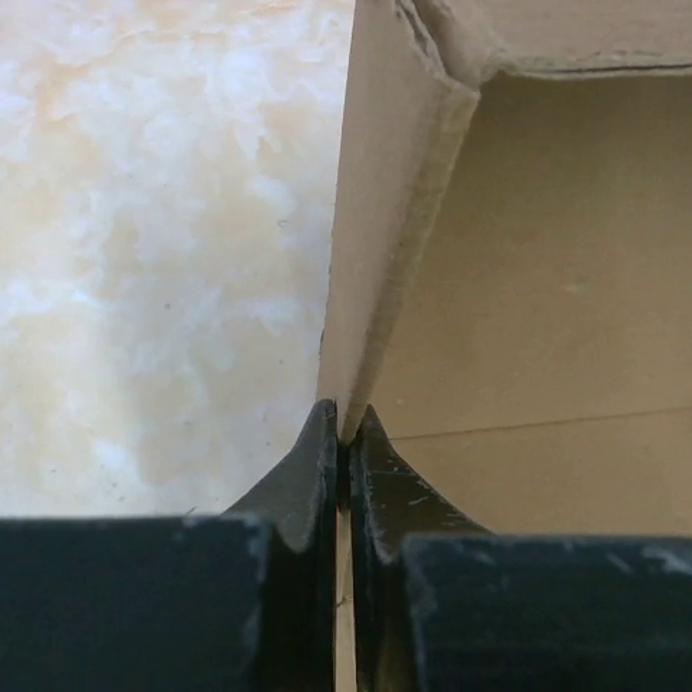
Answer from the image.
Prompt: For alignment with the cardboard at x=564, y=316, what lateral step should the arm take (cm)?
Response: 7.5 to the right

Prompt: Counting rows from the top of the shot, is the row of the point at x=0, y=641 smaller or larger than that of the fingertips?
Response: larger

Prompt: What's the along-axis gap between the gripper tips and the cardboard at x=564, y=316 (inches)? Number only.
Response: 2.2

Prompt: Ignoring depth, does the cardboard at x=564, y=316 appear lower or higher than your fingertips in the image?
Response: higher

